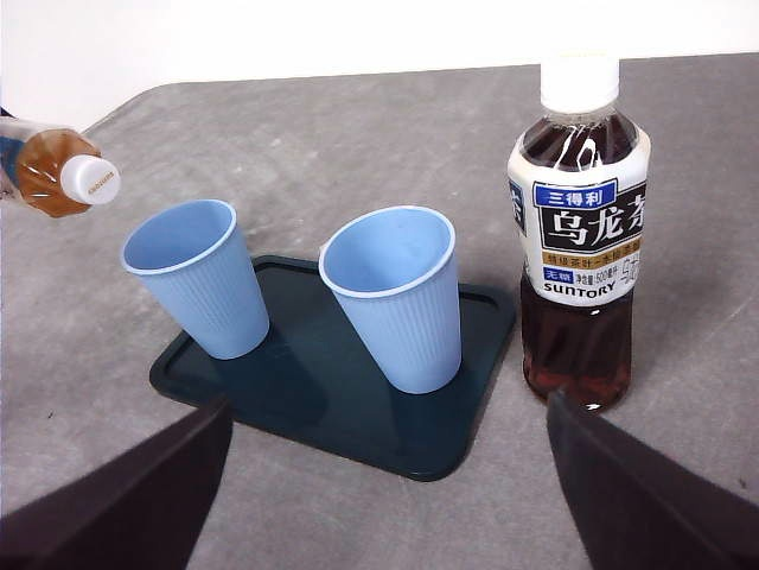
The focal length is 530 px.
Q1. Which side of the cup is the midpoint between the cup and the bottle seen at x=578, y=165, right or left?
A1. Right.

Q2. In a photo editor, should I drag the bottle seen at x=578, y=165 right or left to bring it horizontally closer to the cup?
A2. Left.

